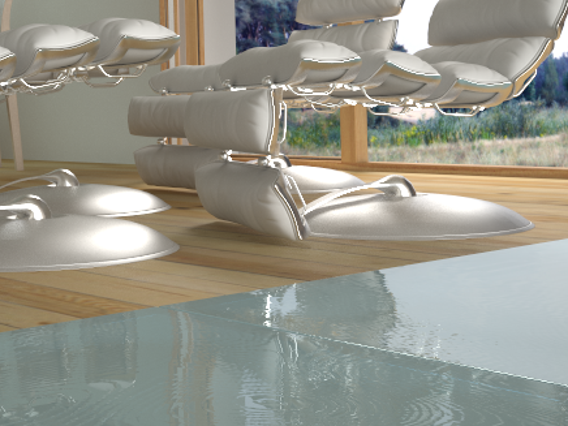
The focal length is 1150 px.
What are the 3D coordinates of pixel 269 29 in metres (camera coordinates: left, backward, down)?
(0.25, -19.55, -3.12)

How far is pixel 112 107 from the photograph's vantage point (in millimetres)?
5367

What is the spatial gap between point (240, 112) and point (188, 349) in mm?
946

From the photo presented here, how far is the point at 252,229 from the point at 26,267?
0.68 metres

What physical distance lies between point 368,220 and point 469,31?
57 centimetres

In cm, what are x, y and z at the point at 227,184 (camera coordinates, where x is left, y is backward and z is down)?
(12, -241, -6)

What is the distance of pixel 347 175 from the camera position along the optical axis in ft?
12.0

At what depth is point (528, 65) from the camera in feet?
7.58

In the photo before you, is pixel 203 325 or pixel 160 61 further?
pixel 160 61

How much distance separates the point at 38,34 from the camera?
191 cm

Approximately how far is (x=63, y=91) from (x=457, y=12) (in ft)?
11.0

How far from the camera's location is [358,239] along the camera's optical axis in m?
2.31

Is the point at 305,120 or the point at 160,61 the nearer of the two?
the point at 160,61

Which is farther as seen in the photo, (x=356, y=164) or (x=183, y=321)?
(x=356, y=164)

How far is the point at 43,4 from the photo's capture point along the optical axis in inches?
226

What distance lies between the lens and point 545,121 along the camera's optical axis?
12.8 ft

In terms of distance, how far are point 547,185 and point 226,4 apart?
221 centimetres

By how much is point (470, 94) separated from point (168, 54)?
63cm

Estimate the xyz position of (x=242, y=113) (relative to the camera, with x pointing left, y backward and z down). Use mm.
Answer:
(77, -2184, -187)

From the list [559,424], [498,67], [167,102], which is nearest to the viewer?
[559,424]

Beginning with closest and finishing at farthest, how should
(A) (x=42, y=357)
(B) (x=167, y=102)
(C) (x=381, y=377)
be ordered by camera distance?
1. (C) (x=381, y=377)
2. (A) (x=42, y=357)
3. (B) (x=167, y=102)

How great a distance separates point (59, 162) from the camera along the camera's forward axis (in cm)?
562

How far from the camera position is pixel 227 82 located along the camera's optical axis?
253 centimetres
